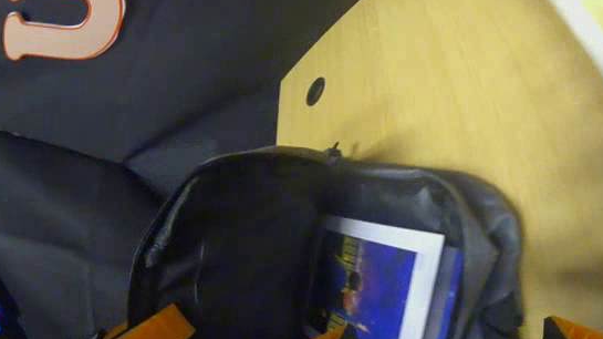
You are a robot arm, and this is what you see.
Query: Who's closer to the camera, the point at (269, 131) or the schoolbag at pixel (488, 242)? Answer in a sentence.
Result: The nearer to the camera, of the point at (269, 131) and the schoolbag at pixel (488, 242), is the schoolbag at pixel (488, 242).
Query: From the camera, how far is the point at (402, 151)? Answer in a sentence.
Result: Along the camera's viewing axis, the point at (402, 151) is 0.374 m out.
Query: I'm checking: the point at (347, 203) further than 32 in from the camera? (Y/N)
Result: N.
